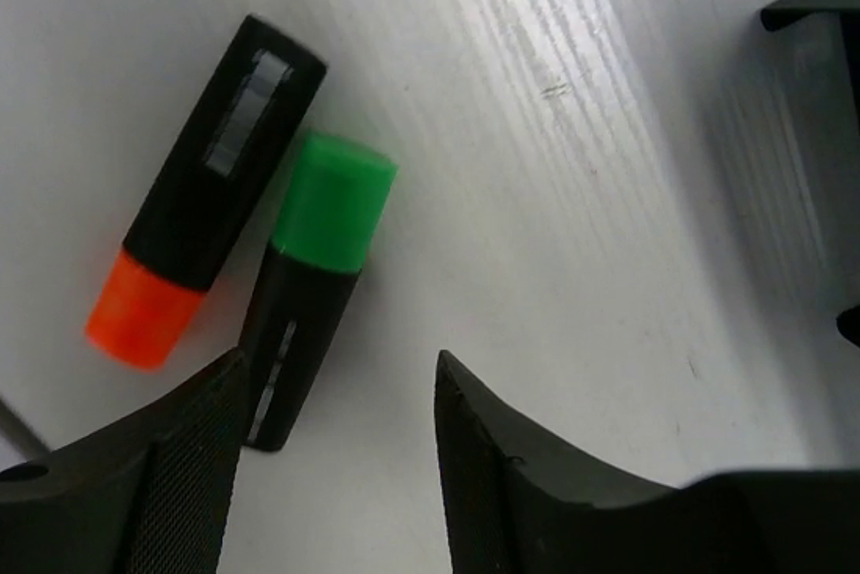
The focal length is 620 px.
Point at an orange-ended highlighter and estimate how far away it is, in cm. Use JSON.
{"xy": [227, 152], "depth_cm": 15.8}
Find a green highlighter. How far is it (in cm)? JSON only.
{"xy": [342, 181], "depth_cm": 15.9}
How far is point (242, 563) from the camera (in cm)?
24.1
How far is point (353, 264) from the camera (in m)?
0.171
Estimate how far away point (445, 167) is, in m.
0.173
